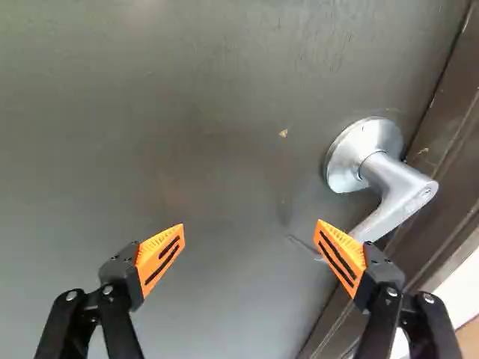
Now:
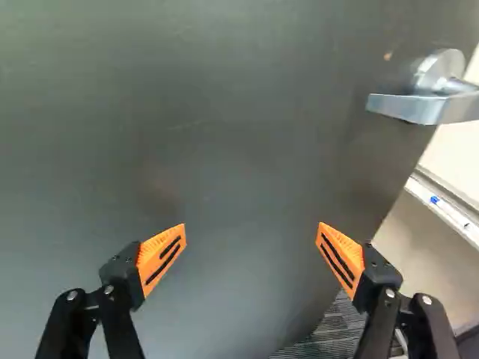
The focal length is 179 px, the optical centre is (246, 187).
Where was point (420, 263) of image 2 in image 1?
hidden
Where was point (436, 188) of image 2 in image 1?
hidden
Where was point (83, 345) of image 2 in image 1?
on the gripper
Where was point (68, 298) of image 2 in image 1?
on the gripper
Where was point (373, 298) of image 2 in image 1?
on the gripper
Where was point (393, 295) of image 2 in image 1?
on the gripper
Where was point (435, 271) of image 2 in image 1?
hidden
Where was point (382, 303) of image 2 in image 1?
on the gripper
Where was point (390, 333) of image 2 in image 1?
on the gripper
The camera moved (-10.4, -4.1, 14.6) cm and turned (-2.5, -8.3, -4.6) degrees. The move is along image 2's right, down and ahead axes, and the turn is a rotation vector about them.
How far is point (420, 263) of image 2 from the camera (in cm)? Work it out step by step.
Match in image 1: hidden, so can't triangulate
Depth by eye: about 70.5 cm
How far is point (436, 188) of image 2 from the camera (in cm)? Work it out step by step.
Match in image 1: hidden, so can't triangulate
Depth by eye: about 55.0 cm
